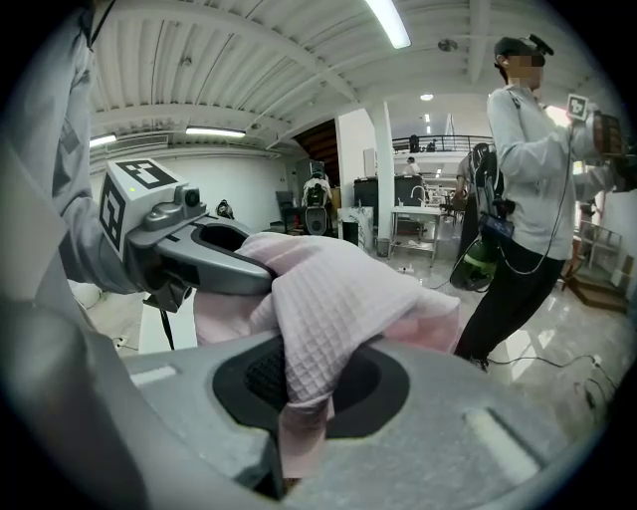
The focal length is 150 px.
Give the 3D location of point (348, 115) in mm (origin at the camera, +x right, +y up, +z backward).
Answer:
(739, 2957, -2562)

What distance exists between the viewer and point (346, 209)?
2.25m

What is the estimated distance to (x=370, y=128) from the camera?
11.214ft

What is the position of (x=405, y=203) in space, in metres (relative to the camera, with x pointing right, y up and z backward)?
(1.479, 0.773, -2.173)

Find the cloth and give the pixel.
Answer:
[338,290]

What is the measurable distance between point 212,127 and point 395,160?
7.09 metres

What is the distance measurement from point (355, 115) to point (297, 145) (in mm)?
1852

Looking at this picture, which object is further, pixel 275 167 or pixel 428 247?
pixel 275 167

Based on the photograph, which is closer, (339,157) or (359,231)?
(359,231)

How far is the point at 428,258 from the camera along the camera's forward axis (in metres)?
2.08

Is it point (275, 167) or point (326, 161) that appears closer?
point (326, 161)

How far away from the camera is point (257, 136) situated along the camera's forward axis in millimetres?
2931

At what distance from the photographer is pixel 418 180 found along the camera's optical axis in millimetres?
1999

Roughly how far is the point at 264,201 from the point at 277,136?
6.374 feet

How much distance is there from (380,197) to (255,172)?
3.70 meters

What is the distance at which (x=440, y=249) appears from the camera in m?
2.01

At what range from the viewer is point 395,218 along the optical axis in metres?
2.26

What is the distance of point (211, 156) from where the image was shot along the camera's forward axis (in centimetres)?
302.0
